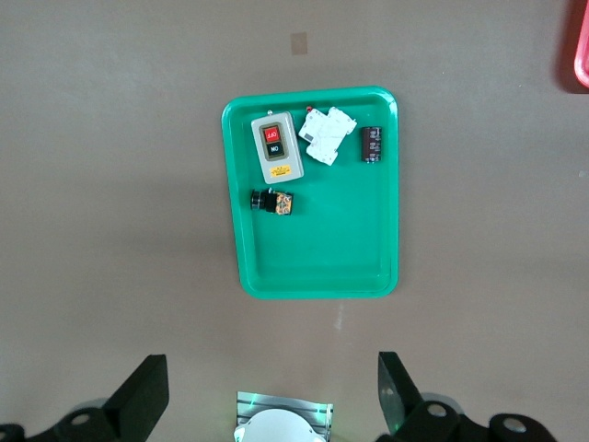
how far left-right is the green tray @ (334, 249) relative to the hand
7.2 centimeters to the right
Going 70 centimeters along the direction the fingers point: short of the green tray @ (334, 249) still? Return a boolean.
false
